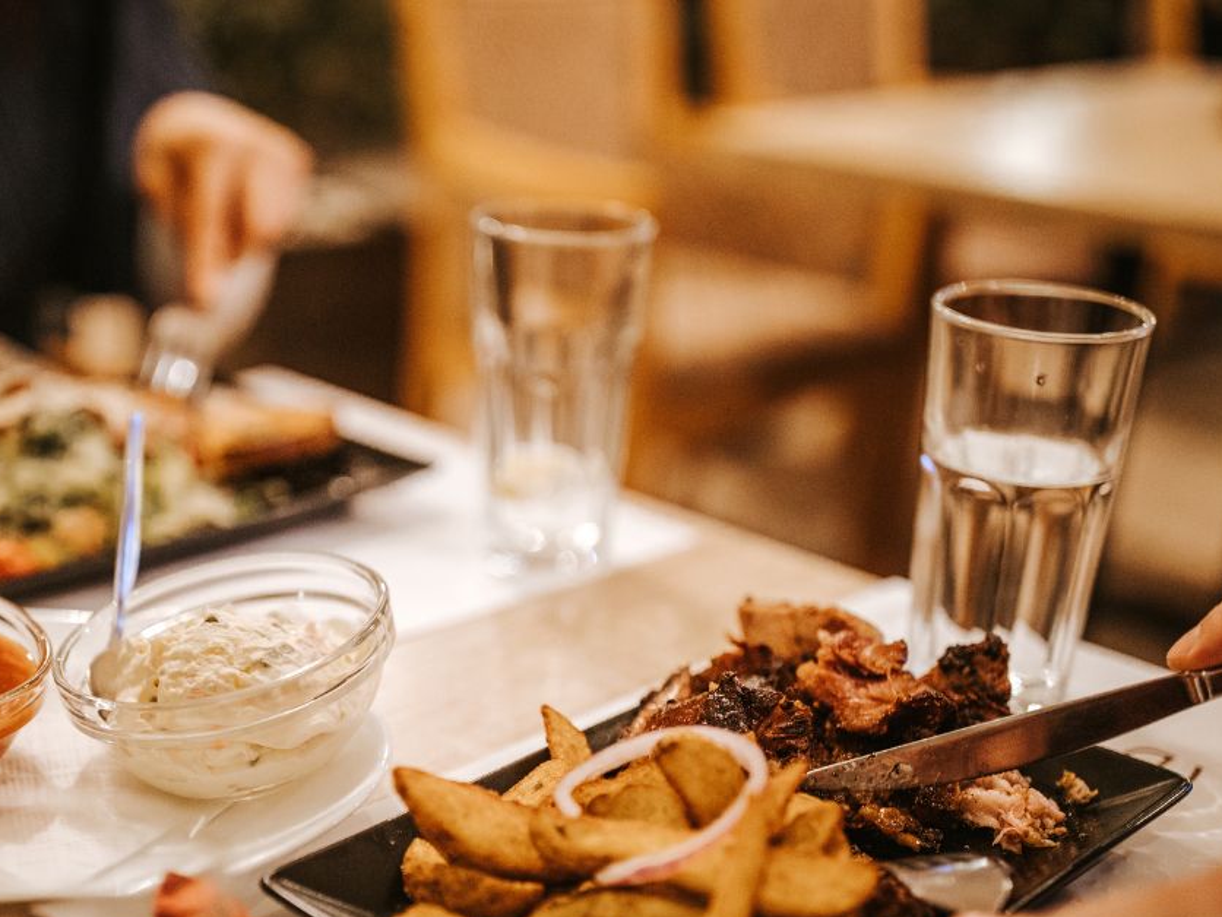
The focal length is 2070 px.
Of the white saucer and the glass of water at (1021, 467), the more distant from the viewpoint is the glass of water.
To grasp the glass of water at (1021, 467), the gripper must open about 6.7 cm.
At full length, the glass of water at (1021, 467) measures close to 14.4 cm.
